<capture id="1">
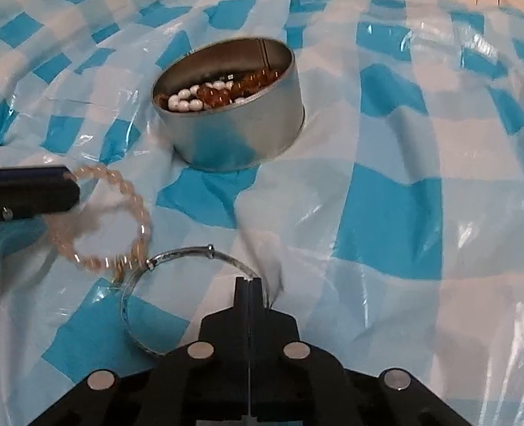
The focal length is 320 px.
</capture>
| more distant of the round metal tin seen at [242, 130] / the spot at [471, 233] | The round metal tin seen at [242, 130]. |
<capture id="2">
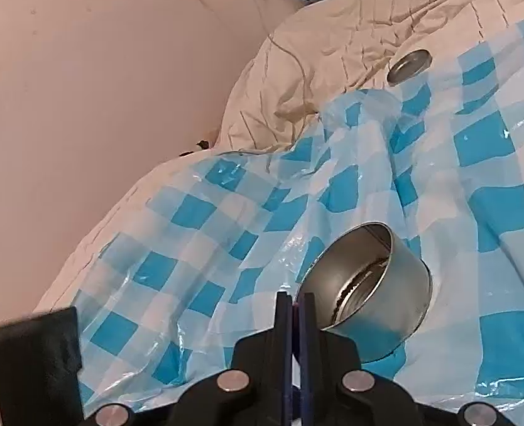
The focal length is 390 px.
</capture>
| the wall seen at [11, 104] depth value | 83 centimetres. |
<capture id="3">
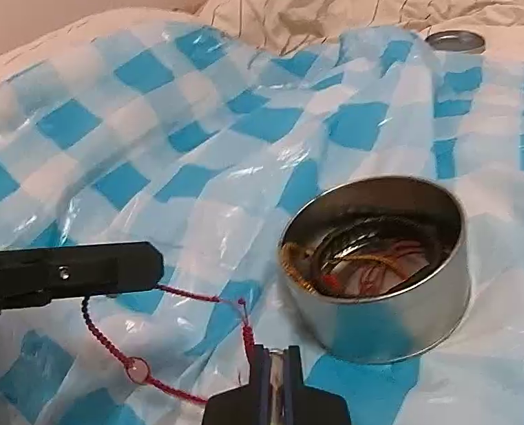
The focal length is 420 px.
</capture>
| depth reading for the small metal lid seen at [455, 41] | 60 centimetres. |
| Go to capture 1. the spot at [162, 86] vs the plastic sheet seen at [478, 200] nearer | The plastic sheet seen at [478, 200]. |
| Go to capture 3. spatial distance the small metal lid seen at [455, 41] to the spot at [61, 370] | 68 centimetres. |
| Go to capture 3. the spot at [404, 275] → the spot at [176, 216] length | 17 centimetres. |
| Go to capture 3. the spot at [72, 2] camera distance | 75 centimetres. |
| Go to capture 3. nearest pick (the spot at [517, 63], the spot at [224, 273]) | The spot at [224, 273]. |
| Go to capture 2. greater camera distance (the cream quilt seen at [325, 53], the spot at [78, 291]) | The cream quilt seen at [325, 53]. |
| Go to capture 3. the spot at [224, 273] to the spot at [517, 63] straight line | 49 centimetres. |
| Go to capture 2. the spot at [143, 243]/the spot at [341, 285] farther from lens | The spot at [143, 243]. |
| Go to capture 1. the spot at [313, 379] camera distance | 7 centimetres. |
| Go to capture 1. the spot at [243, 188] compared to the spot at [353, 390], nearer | The spot at [353, 390]. |
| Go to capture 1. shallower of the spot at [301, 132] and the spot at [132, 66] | The spot at [301, 132]. |
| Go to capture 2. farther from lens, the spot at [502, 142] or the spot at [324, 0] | The spot at [324, 0]. |
